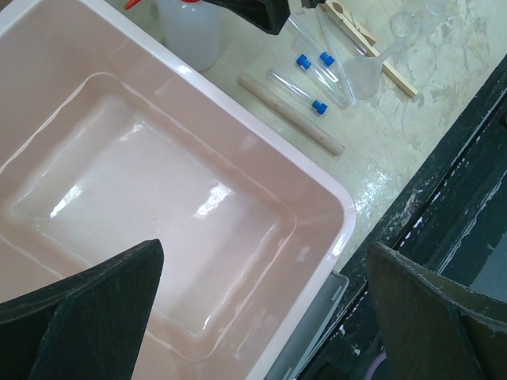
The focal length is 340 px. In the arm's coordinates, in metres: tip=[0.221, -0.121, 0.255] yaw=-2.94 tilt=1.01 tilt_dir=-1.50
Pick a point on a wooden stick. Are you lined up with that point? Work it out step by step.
Wooden stick: at (260, 91)
Spot straight below the gripper: (229, 246)
Offset right in the picture: about 0.031 m
Offset up in the picture: about 0.182 m
Picture right, in the arm's axes = (cos(yaw), sin(yaw)) = (cos(-2.94), sin(-2.94)) = (-0.980, -0.200)
Picture up, in the arm's axes = (-sin(yaw), cos(yaw)) = (0.200, -0.980)
Move = offset right * picture right + offset up * picture up = 0.031 * (-0.980, -0.200) + 0.182 * (0.200, -0.980) = (0.006, -0.185) m
Goal = tip + move = (0.221, -0.121) + (0.006, -0.185) = (0.227, -0.306) m
Length of the move = sqrt(0.006^2 + (-0.185)^2) = 0.185 m
Lined up (within 0.02 m)? 0.185 >= 0.02, so no
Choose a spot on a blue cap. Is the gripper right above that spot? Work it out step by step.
Blue cap: at (302, 61)
Spot straight below the gripper: (229, 246)
Offset right in the picture: about 0.083 m
Offset up in the picture: about 0.228 m
Picture right, in the arm's axes = (cos(yaw), sin(yaw)) = (cos(-2.94), sin(-2.94)) = (-0.980, -0.200)
Picture up, in the arm's axes = (-sin(yaw), cos(yaw)) = (0.200, -0.980)
Move = offset right * picture right + offset up * picture up = 0.083 * (-0.980, -0.200) + 0.228 * (0.200, -0.980) = (-0.036, -0.240) m
Goal = tip + move = (0.221, -0.121) + (-0.036, -0.240) = (0.185, -0.361) m
Length of the move = sqrt((-0.036)^2 + (-0.240)^2) = 0.243 m
Lined up (within 0.02 m)? 0.243 >= 0.02, so no
